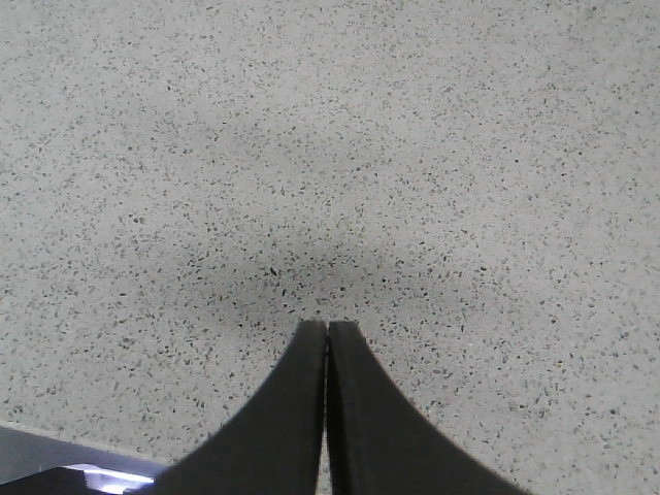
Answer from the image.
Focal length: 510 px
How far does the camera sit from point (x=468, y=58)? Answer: about 34.1 centimeters
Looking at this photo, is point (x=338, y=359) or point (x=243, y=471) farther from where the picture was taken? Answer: point (x=338, y=359)
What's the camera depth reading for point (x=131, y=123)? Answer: about 31.8 centimeters
